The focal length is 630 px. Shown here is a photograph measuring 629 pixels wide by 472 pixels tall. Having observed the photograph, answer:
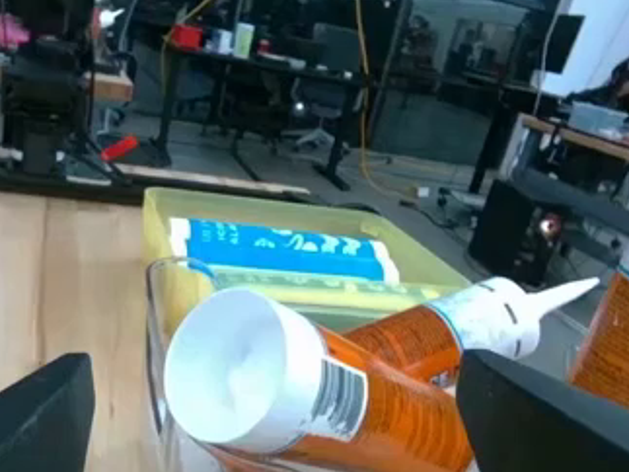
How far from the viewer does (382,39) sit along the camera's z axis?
5012 millimetres

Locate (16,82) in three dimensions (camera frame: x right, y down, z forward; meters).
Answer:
(-0.304, -0.157, 0.618)

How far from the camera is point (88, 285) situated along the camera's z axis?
504 mm

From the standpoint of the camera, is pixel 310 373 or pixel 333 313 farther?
pixel 333 313

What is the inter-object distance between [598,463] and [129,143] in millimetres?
760

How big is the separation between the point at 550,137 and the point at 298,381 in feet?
12.599

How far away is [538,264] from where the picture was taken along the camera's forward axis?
3546 mm

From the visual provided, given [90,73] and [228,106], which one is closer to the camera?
[90,73]

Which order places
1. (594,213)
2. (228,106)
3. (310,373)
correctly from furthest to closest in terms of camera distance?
(228,106), (594,213), (310,373)

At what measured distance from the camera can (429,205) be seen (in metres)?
4.478

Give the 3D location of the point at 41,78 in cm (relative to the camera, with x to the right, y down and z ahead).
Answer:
(-27.6, -15.9, 61.7)

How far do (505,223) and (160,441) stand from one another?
342.5 cm

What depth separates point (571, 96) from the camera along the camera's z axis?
387.9 centimetres

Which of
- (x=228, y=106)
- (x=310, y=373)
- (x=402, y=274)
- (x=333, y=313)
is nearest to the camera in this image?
(x=310, y=373)

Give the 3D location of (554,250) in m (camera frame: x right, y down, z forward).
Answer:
(1.240, 0.083, 3.516)

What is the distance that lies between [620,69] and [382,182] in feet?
5.535

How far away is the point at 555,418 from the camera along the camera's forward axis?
0.084m

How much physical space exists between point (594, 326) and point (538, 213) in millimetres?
3294

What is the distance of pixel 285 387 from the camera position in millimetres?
181

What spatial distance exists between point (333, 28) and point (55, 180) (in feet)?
13.020

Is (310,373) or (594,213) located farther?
(594,213)

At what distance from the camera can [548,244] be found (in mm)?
3491

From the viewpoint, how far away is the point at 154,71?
438.2cm
